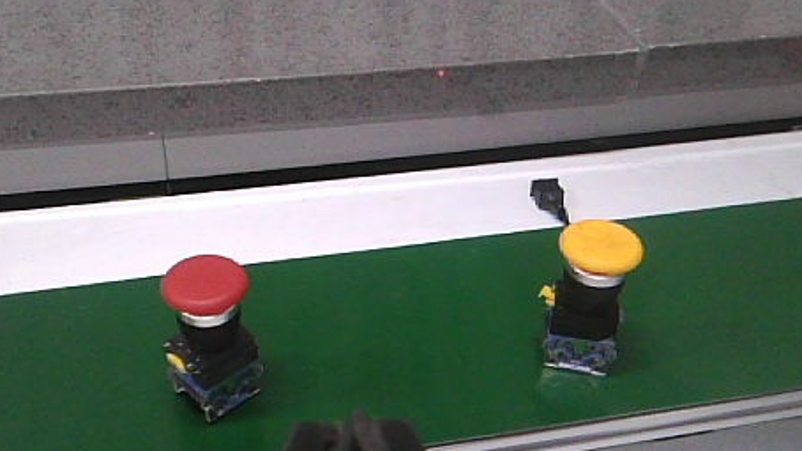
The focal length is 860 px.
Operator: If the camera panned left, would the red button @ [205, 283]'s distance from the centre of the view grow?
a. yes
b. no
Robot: b.
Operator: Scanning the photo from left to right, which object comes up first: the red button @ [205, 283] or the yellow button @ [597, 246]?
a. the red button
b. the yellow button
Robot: a.
